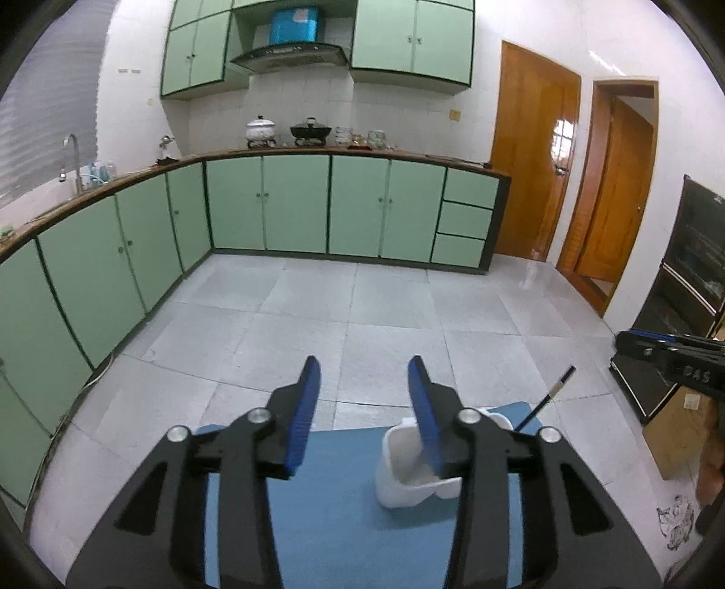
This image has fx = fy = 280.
- The spot at pixel 210,186 vs the spot at pixel 147,195: is the first one farther from the camera? Return a boolean.
- True
- Is the spot at pixel 179,111 further back in the scene than the spot at pixel 156,425? Return a boolean.
- True
- What's the z-distance of the spot at pixel 199,190 from the camera? Report lengths in m.
- About 1.62 metres.
